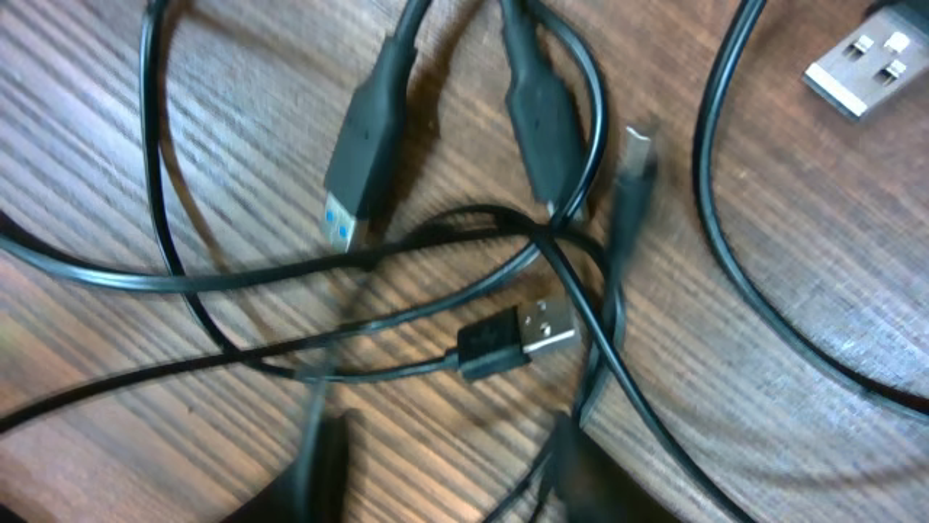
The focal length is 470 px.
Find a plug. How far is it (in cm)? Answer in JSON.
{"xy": [540, 100], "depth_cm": 9.3}
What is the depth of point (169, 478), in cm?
17.5
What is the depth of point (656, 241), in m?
0.101
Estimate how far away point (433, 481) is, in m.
0.143
